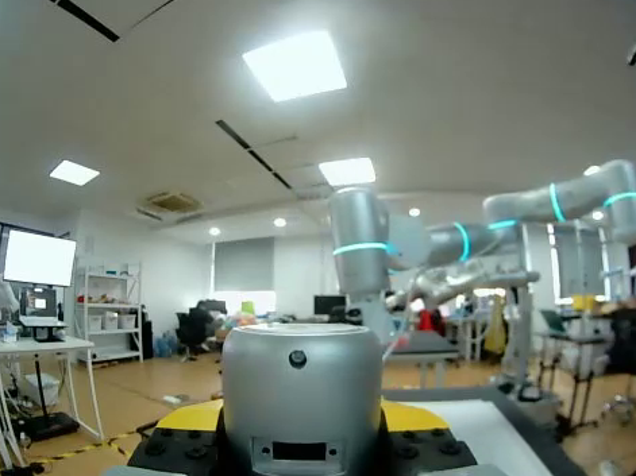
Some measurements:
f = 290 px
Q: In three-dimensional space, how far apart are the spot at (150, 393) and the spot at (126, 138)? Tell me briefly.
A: Taking depth into account, the spot at (150, 393) and the spot at (126, 138) are 2759 mm apart.
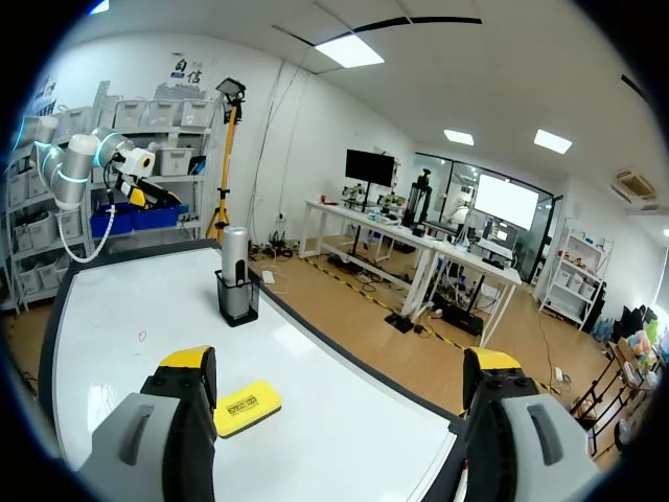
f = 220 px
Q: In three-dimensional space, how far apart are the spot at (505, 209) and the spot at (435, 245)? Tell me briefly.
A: Taking depth into account, the spot at (505, 209) and the spot at (435, 245) are 799 mm apart.
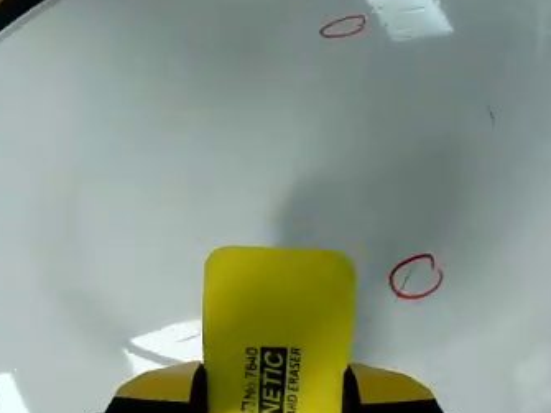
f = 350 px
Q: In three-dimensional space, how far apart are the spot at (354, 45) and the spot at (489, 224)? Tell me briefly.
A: Taking depth into account, the spot at (354, 45) and the spot at (489, 224) are 141 mm apart.
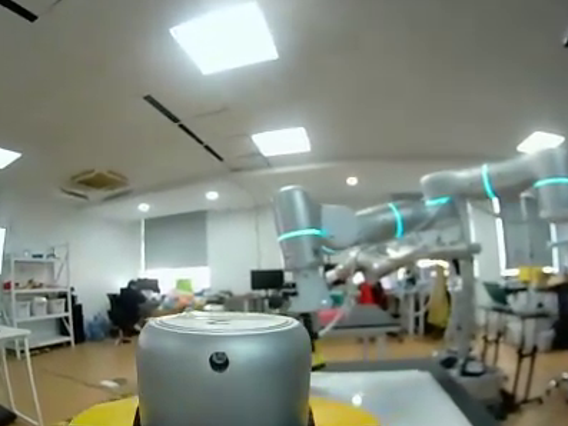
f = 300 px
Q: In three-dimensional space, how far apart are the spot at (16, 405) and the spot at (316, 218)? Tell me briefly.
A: Taking depth into account, the spot at (16, 405) and the spot at (316, 218) are 2743 mm apart.
